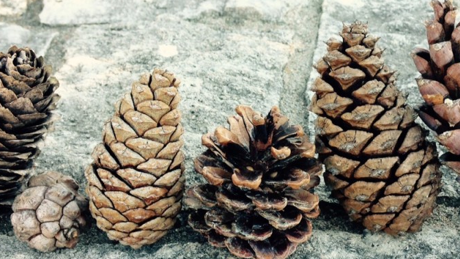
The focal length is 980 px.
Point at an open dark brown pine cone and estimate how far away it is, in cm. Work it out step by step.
Location: (256, 187)
Endpoints: (251, 258), (260, 115)
Size in pixels = √((260 − 251)² + (258 − 115)²) = 143 px
Real size ≈ 6.7 cm
Depth = focal length × real size / size in pixels = 980 × 6.7 / 143 = 45.9 cm
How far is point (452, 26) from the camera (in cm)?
45.3
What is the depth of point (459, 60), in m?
0.452
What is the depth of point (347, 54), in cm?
45.4
